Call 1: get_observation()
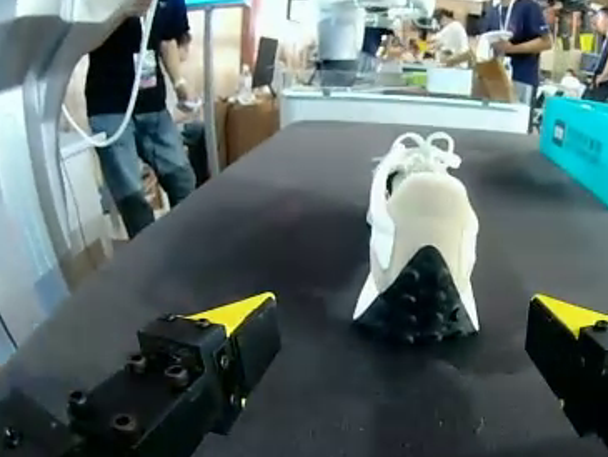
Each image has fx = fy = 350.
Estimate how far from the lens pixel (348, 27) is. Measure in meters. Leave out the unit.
1.823
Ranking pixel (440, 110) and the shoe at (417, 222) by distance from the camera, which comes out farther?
pixel (440, 110)
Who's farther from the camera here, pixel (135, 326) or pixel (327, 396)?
pixel (135, 326)
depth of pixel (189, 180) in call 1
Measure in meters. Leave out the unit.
1.433
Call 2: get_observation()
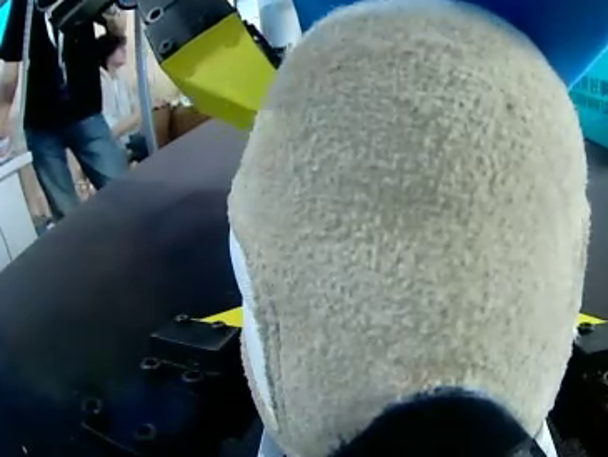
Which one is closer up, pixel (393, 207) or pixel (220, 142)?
pixel (393, 207)
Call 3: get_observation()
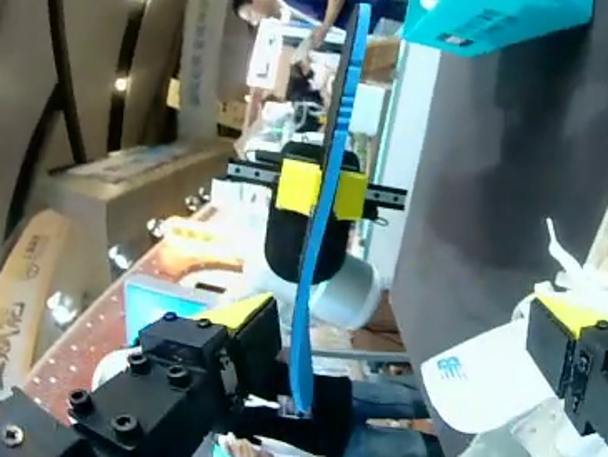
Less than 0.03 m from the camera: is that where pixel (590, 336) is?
no
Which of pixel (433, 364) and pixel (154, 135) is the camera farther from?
pixel (154, 135)
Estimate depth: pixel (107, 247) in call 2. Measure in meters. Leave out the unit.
0.256
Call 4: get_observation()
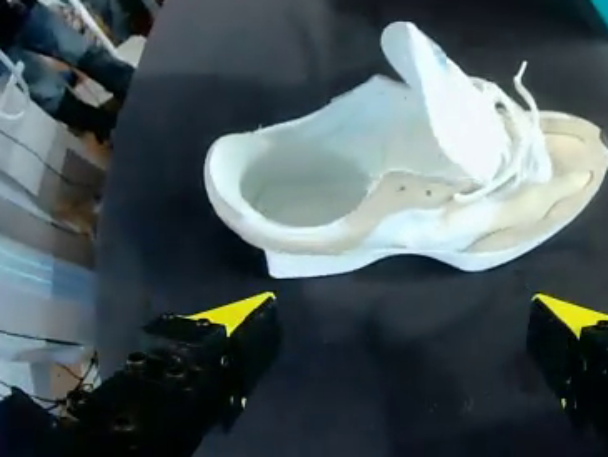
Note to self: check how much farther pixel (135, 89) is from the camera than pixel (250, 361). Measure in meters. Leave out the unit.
0.319
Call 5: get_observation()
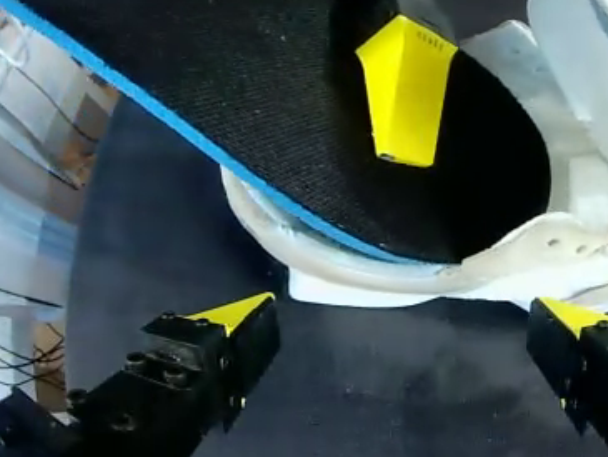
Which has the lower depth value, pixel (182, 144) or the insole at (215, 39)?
insole at (215, 39)
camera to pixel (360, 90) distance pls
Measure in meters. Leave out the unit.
0.092
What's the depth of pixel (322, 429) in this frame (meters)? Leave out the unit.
0.190
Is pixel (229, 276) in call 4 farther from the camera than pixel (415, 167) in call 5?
yes
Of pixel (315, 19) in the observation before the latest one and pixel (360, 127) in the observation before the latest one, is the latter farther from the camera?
no
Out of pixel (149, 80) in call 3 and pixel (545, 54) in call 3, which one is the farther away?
pixel (149, 80) in call 3
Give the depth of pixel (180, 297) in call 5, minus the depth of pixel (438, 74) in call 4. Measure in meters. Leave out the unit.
0.117
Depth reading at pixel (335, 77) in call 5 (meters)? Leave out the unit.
0.088
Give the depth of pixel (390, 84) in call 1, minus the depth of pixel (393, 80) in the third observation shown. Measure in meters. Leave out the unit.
0.265
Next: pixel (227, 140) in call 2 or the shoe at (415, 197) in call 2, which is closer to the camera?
shoe at (415, 197) in call 2
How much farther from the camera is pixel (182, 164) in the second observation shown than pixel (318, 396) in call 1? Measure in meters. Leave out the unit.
0.228
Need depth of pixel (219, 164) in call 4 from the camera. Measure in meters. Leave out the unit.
0.185
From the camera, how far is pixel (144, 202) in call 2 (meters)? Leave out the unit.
0.331
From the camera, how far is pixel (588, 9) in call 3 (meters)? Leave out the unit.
0.208
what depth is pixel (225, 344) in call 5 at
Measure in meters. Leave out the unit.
0.086
